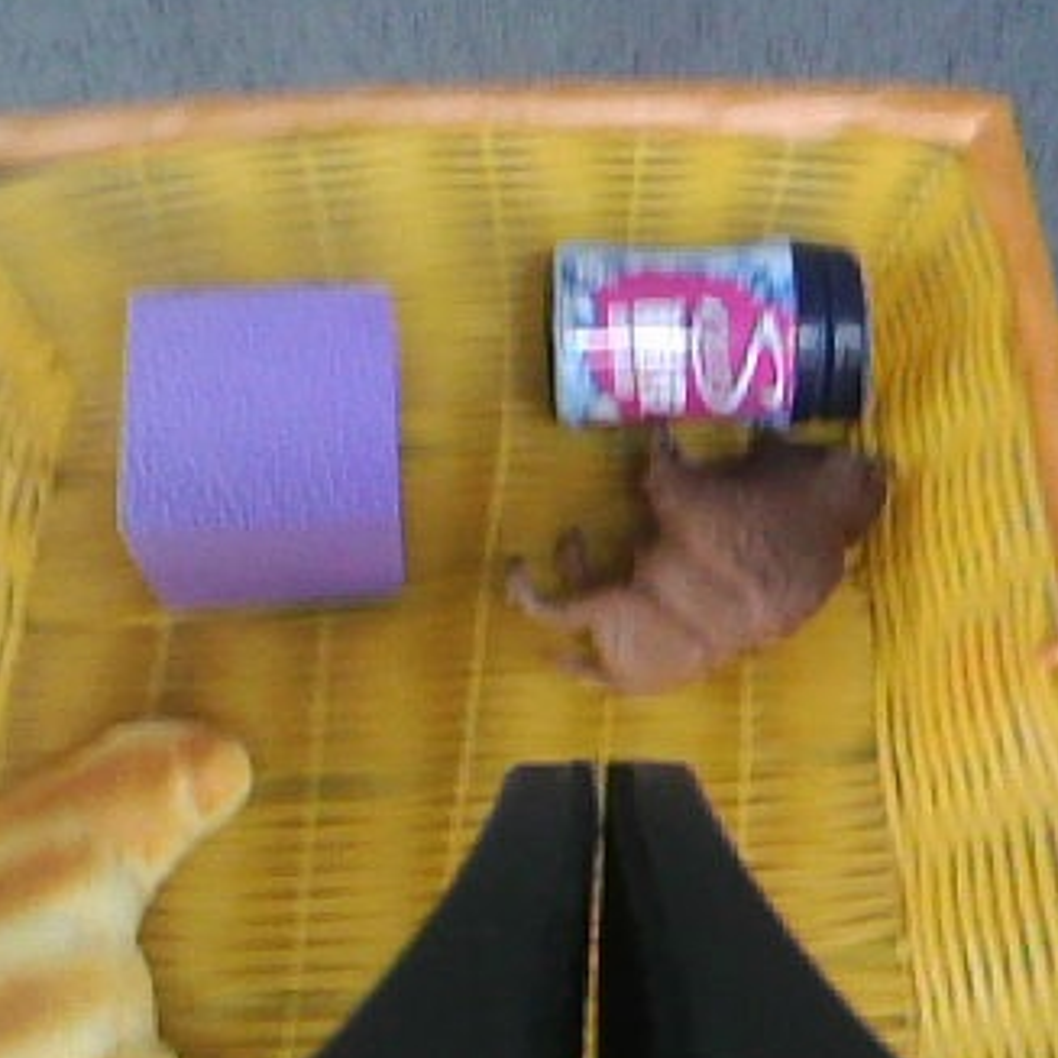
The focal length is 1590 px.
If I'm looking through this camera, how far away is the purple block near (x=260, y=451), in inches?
14.0 in
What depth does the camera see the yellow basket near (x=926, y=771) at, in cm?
37.2 cm
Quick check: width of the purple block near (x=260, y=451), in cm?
6.0 cm
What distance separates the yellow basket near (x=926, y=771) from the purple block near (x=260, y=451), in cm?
17.0 cm
